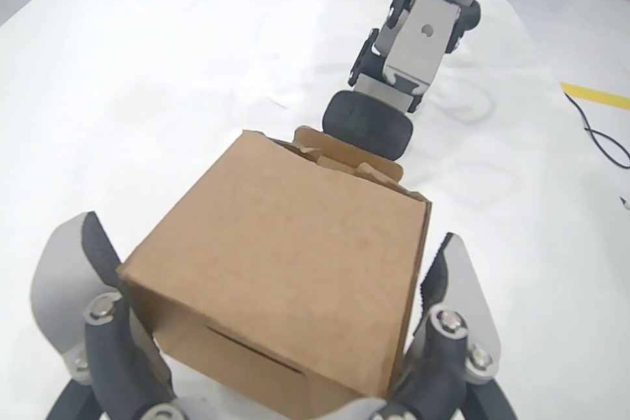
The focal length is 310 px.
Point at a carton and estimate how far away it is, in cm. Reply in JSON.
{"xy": [302, 197], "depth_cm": 11.2}
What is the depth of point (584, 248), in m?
0.213
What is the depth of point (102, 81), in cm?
25.9
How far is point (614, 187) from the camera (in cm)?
25.0
